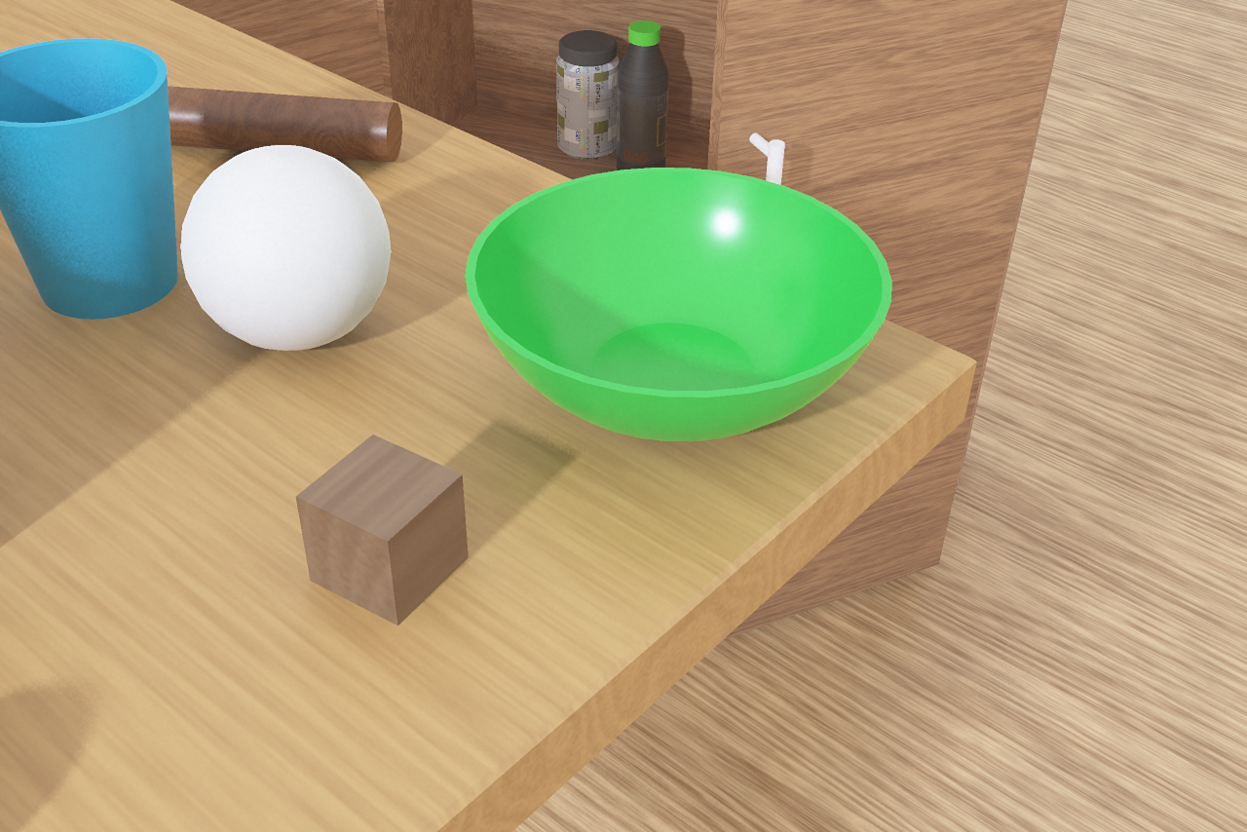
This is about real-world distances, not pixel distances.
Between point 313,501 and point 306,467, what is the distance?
6.2 centimetres

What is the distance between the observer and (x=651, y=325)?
0.482 metres

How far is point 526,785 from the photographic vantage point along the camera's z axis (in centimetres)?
35.1

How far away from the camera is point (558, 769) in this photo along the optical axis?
361 millimetres

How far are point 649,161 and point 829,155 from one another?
373 mm

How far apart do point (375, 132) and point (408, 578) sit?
0.254 meters

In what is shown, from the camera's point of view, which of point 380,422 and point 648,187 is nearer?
point 380,422

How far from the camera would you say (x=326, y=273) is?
0.435 metres

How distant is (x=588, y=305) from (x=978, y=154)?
0.695m

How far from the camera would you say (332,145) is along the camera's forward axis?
568mm

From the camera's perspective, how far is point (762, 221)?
0.485 metres

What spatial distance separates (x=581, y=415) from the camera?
415 millimetres

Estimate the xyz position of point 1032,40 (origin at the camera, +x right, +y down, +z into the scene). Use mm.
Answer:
(311, -285, 1045)

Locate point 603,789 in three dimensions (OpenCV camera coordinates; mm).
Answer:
(-17, 321, 1181)

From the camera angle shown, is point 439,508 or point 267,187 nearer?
point 439,508

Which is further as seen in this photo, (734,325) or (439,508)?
(734,325)

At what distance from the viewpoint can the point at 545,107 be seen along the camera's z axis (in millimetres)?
1477
